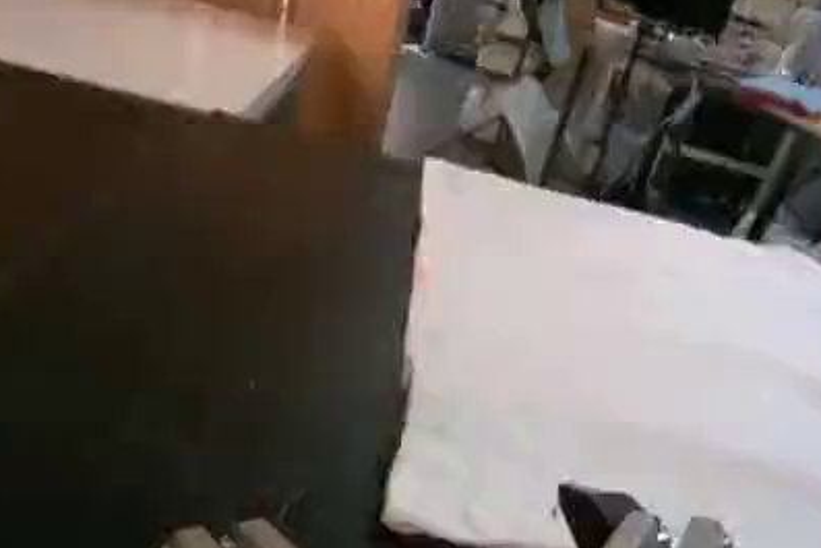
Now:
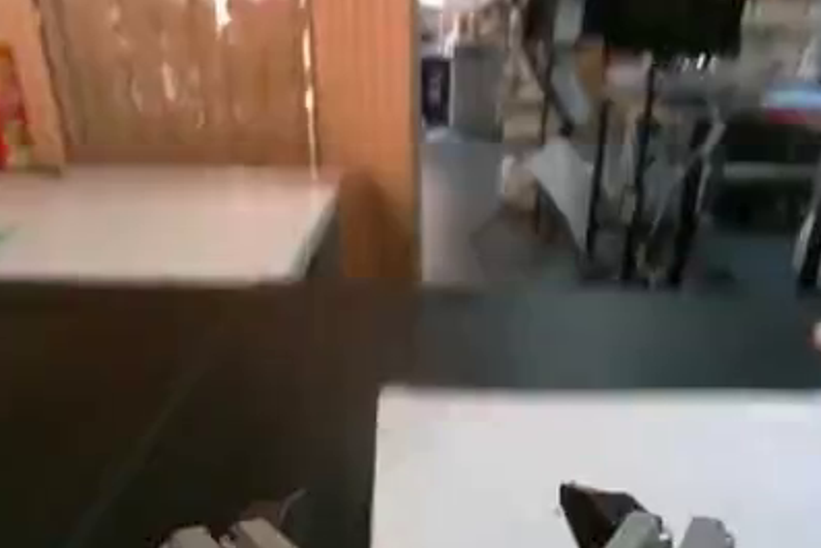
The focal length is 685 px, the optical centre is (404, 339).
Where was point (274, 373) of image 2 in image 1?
[210, 205]
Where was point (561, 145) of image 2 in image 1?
[533, 85]
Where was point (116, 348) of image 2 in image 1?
[28, 140]
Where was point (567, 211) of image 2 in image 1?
[526, 152]
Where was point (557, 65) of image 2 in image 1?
[547, 1]
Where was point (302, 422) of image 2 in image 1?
[236, 260]
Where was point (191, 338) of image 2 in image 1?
[119, 149]
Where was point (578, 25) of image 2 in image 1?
out of view
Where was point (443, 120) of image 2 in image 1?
[419, 36]
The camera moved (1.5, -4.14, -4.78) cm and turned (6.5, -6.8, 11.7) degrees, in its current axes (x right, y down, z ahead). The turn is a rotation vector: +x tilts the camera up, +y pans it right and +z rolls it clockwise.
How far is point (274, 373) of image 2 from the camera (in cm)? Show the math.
Same point in image 1: (210, 205)
Lens distortion: small
Without the rotation = (210, 205) rotated by (-6.5, 6.8, -11.7) degrees = (282, 319)
Disparity in y = 319 − 373 = -54 px
Pixels from centre = 319 − 339 = -20 px
Depth = (focal length × move down − pixels from centre × move ahead) / disparity = (685 × (-4.14) − (-20) × (-4.78)) / (-54) = (-2835.9 − 95.6) / (-54) = -2931.5 / (-54) = 54.3 cm
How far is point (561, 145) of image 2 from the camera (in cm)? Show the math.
Same point in image 1: (533, 85)
Lens distortion: small
Without the rotation = (533, 85) rotated by (-6.5, 6.8, -11.7) degrees = (566, 136)
Disparity in y = 136 − 145 = -9 px, too small to triangulate
Estimated depth ≈ 360.9 cm
